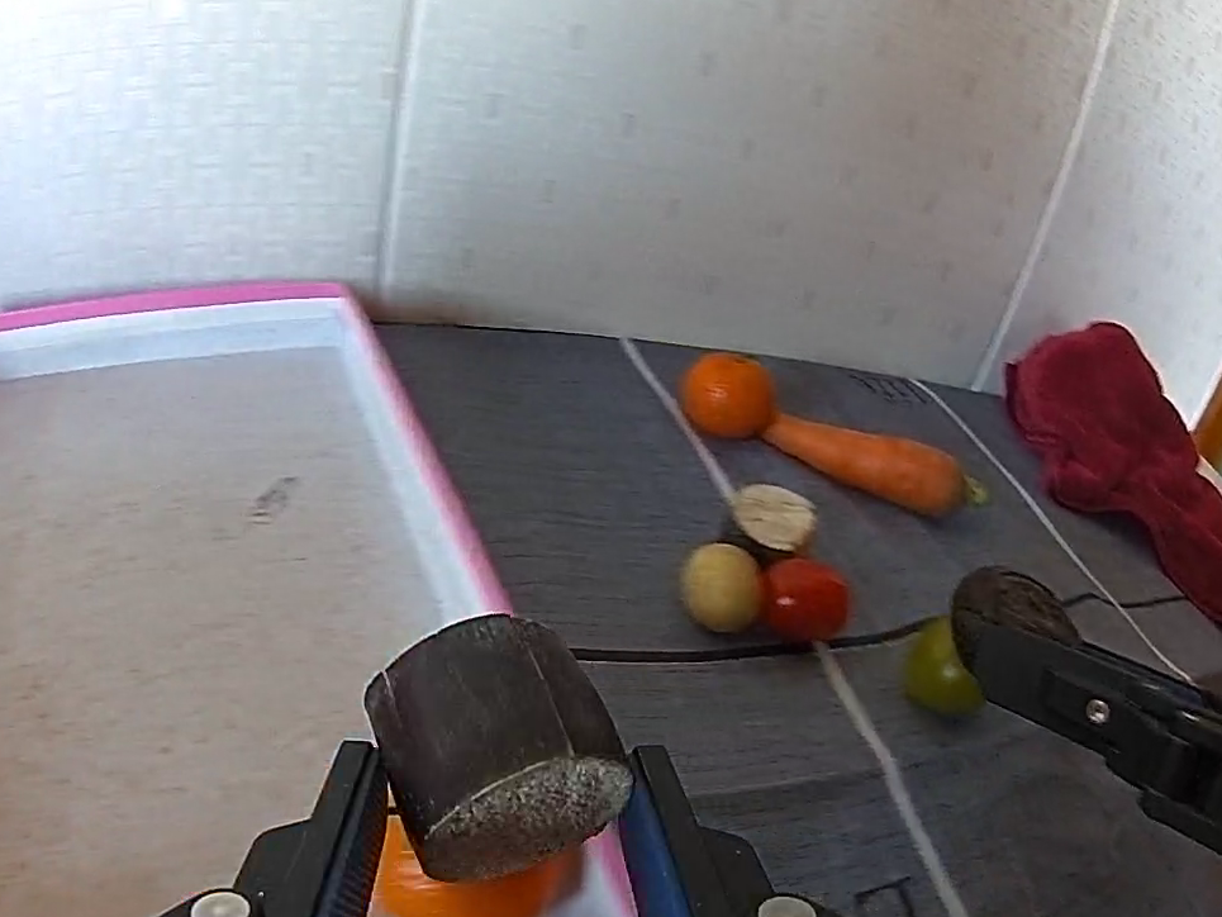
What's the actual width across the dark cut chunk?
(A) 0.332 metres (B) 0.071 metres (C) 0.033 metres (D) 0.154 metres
C
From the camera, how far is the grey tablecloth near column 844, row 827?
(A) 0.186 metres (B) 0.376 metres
A
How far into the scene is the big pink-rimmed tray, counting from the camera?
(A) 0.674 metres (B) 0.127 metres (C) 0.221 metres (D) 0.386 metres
C
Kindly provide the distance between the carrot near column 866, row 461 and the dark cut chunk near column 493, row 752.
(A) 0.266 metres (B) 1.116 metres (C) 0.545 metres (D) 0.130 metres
A
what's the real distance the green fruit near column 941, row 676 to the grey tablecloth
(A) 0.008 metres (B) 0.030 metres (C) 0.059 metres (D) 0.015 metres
C
